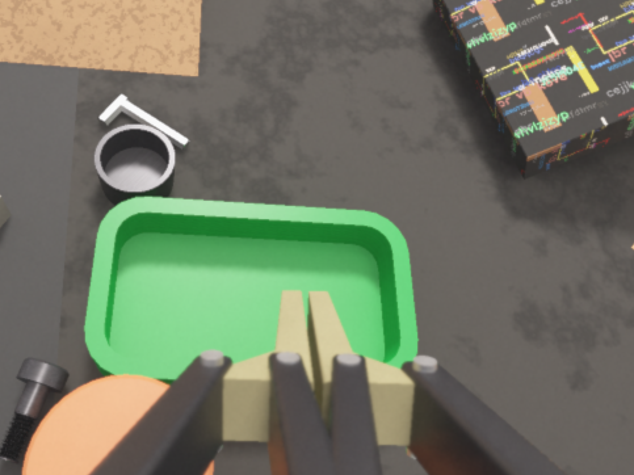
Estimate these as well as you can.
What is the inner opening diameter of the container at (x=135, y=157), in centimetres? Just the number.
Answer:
3
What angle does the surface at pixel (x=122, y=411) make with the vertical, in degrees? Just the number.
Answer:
90
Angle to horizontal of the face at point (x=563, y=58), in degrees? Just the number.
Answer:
28
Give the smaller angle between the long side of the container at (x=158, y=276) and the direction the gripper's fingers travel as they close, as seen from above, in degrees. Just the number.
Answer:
1
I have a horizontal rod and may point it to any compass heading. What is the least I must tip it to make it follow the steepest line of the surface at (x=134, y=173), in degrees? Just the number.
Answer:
0
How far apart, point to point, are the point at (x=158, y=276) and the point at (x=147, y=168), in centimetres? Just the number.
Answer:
6
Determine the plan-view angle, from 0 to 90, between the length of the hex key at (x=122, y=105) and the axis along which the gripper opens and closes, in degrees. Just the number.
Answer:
31
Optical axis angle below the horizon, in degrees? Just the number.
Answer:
63
